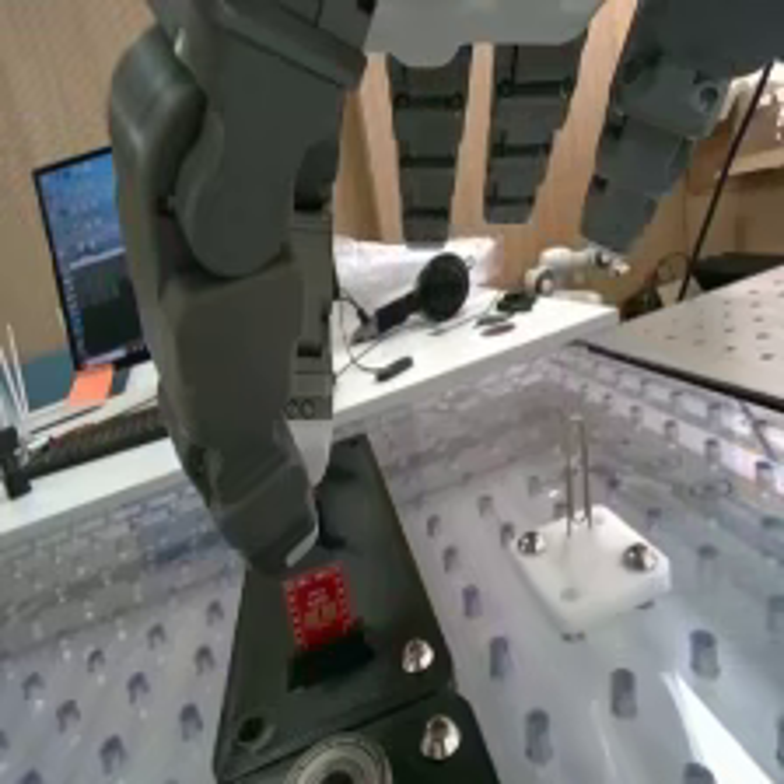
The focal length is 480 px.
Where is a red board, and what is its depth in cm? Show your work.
Location: (320, 610)
Edge pixels: (292, 615), (346, 600)
Span in pixels = √((346 - 292)² + (615 - 600)²) = 56 px
Actual span ≈ 1.7 cm
Depth = focal length × actual span / span in pixels = 480 × 1.7 / 56 = 14.6 cm
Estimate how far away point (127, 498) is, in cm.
61.0
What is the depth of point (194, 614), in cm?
20.7
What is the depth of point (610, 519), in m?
0.171
